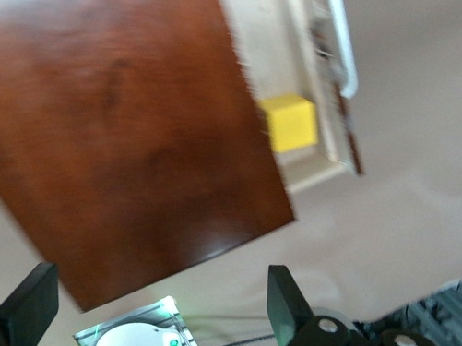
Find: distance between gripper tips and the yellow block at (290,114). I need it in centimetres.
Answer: 26.9 centimetres
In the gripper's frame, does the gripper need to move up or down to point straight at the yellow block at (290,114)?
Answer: up
